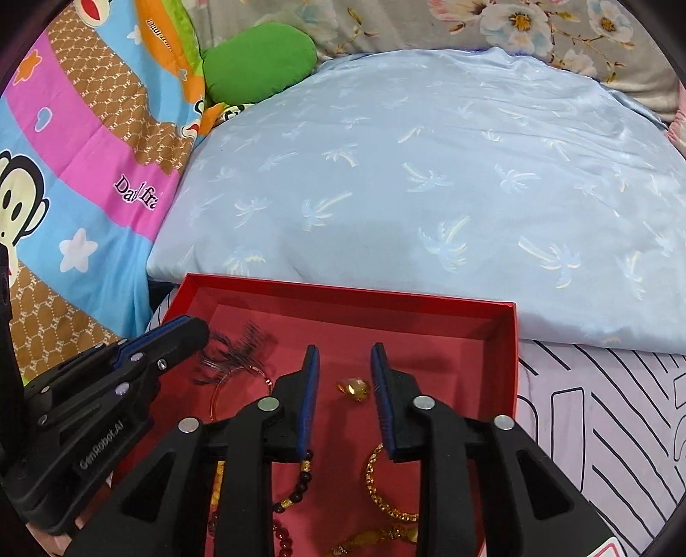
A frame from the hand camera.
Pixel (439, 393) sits 5.7 inches from the camera.
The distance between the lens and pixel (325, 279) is 6.8 inches.
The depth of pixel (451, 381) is 5.7 inches.
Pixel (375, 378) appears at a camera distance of 3.9 inches.
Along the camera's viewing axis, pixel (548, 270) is 5.2 inches out.
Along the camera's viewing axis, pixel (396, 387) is 3.4 inches out.
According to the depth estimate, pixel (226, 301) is 8.4 inches from the camera.
